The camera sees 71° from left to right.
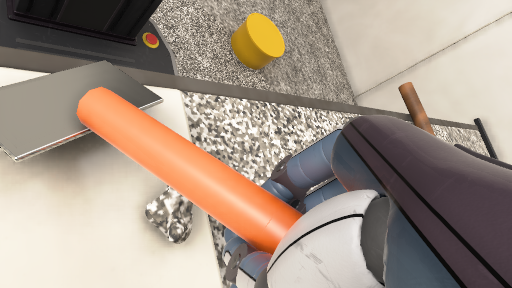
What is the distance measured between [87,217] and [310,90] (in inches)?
71.19

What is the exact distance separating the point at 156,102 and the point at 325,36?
7.360 feet

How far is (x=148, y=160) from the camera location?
0.476 ft

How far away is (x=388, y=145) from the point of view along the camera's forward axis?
0.088 m

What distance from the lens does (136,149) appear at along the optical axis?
0.483 ft

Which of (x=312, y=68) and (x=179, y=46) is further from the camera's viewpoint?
(x=312, y=68)

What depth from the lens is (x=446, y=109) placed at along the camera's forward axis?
185.4cm

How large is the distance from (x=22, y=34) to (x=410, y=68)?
1830 mm

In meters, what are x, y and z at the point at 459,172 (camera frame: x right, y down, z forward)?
(0.037, 0.005, 0.066)

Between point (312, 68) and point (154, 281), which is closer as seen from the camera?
point (154, 281)

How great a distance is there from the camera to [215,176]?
0.135 m

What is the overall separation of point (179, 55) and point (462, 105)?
1.394 metres

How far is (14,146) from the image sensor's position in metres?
0.147

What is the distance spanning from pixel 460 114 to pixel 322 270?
200.9cm

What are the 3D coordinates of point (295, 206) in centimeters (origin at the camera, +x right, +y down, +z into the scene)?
(1.6, 2.5, 14.4)

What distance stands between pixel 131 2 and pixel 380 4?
173.1cm

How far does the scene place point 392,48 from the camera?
2.066m

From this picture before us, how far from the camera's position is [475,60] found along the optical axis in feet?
5.780

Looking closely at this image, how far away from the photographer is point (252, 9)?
1.844 meters

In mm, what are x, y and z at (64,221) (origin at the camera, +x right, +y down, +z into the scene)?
(-92, 37, 173)

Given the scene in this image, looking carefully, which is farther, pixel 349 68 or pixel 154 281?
pixel 349 68

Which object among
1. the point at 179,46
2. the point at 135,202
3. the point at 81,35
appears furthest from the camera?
the point at 179,46

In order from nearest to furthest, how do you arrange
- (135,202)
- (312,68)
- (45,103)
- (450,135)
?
(45,103) < (135,202) < (450,135) < (312,68)
